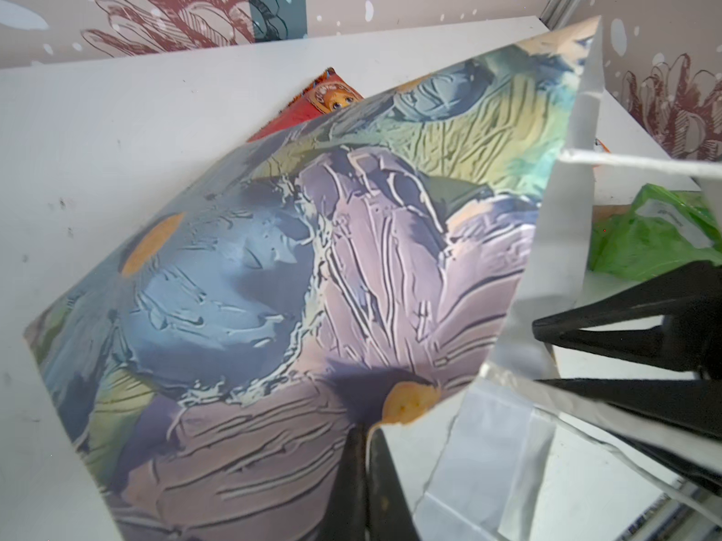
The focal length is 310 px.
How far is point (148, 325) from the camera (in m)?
0.115
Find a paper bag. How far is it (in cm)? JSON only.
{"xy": [306, 265], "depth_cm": 10.8}
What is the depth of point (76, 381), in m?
0.120
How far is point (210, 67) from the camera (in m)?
0.441
